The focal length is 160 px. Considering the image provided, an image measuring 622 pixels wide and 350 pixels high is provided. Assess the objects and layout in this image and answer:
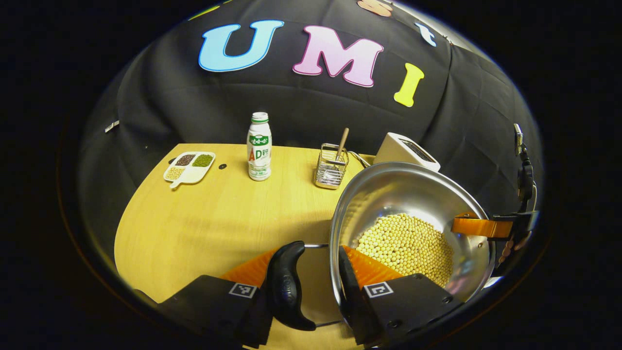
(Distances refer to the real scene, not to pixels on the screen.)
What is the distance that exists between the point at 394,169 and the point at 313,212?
23.2cm

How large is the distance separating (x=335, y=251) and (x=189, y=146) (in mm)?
700

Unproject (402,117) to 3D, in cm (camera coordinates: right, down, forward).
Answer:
(50.0, -37.3, 68.5)

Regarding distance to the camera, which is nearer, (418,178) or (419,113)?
(418,178)

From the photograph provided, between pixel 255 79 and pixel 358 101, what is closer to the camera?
pixel 255 79

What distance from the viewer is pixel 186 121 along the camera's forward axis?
46.0 centimetres

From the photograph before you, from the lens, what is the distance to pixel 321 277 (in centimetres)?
23.5

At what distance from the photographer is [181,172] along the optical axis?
0.354m

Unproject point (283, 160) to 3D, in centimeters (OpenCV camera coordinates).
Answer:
(-9.3, -6.8, 52.5)

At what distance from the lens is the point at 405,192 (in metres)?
0.215

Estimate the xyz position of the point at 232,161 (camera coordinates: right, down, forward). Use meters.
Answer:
(-0.263, -0.065, 0.475)

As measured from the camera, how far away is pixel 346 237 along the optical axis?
0.549ft

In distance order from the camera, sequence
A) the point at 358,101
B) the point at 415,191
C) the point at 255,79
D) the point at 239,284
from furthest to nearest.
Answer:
the point at 358,101
the point at 255,79
the point at 415,191
the point at 239,284

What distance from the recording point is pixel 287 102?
1.848 feet

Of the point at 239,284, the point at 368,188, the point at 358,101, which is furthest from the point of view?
the point at 358,101

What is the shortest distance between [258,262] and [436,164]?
508mm

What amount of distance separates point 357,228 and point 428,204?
150 millimetres

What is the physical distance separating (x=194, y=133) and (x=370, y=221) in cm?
72.9

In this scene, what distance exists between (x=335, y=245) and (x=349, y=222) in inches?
3.06

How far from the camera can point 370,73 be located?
1.626 feet

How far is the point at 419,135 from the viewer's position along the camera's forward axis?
78.4 centimetres

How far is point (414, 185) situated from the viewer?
8.22 inches

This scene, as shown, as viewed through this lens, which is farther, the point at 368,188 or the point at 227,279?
the point at 368,188
